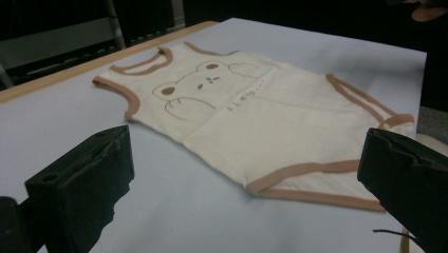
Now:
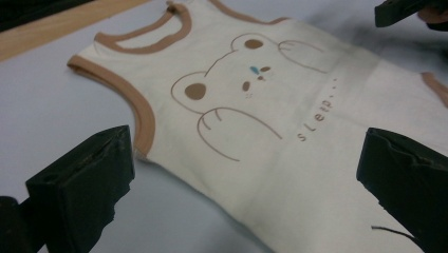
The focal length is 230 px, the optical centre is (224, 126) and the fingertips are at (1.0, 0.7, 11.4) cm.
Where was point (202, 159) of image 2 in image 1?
[165, 119]
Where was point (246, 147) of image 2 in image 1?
[193, 113]
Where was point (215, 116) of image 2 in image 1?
[177, 101]
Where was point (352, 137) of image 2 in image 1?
[263, 107]
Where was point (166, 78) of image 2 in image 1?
[151, 86]
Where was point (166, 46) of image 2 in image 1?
[154, 70]
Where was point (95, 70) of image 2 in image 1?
[108, 83]
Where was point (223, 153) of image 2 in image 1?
[178, 116]
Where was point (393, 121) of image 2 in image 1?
[296, 99]
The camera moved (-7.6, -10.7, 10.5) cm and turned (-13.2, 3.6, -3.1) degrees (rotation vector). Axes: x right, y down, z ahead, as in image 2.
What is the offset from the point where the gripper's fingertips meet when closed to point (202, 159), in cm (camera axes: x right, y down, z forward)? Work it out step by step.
Match in image 1: (165, 119)
Lens distortion: small
Corrected for the turn = (165, 119) rotated by (13.2, -3.6, 3.1) degrees = (149, 60)
Shift in y = 60 - 159 = -99 px
Pixels from centre = 60 - 126 = -66 px
Depth = (focal length * move down - pixels from centre * move ahead) / shift = (230 * (-10.7) - (-66) * 10.5) / (-99) = (-2461 - (-693)) / (-99) = -1768 / (-99) = 17.9 cm
Right of the camera = (x - centre x) * depth / focal length = (202 - 224) * 17.9 / 230 = -1.7 cm
Down from the camera = (y - centre y) * depth / focal length = (159 - 126) * 17.9 / 230 = 2.6 cm
Offset = (right, down, depth) - fingertips = (-1.7, 2.6, 17.9) - (1.0, 0.7, 11.4) = (-2.7, 1.9, 6.5) cm
Between the fingers? no
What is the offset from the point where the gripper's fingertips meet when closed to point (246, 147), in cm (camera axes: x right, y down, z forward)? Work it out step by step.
Match in image 1: (193, 113)
Lens distortion: small
Corrected for the turn = (193, 113) rotated by (13.2, -3.6, 3.1) degrees = (179, 56)
Shift in y = 56 - 147 = -91 px
Pixels from centre = 56 - 126 = -70 px
Depth = (focal length * move down - pixels from centre * move ahead) / shift = (230 * (-10.7) - (-70) * 10.5) / (-91) = (-2461 - (-735)) / (-91) = -1726 / (-91) = 19.0 cm
Right of the camera = (x - centre x) * depth / focal length = (246 - 224) * 19.0 / 230 = 1.8 cm
Down from the camera = (y - centre y) * depth / focal length = (147 - 126) * 19.0 / 230 = 1.7 cm
Offset = (right, down, depth) - fingertips = (1.8, 1.7, 19.0) - (1.0, 0.7, 11.4) = (0.8, 1.0, 7.6) cm
Between the fingers? no
